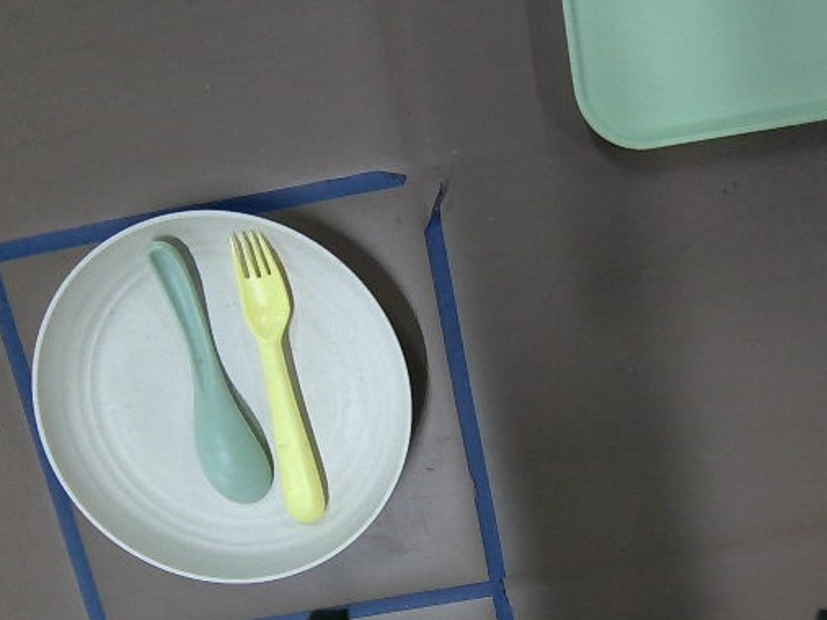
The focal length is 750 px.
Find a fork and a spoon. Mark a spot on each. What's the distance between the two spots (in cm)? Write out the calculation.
Fork: pixel (279, 376), depth ≈ 41.5 cm
Spoon: pixel (214, 402), depth ≈ 42.0 cm
Offset across the image ≈ 4.1 cm
Depth offset = 42.0 − 41.5 = 0.5 cm
Straight-line distance = √(offset across the image² + depth offset²) = √(4.1² + 0.5²) = 4.1 cm
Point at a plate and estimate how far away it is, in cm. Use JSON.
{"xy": [110, 402], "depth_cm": 42.7}
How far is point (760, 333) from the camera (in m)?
0.419
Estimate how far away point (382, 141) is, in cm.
40.1
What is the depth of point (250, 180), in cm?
40.7
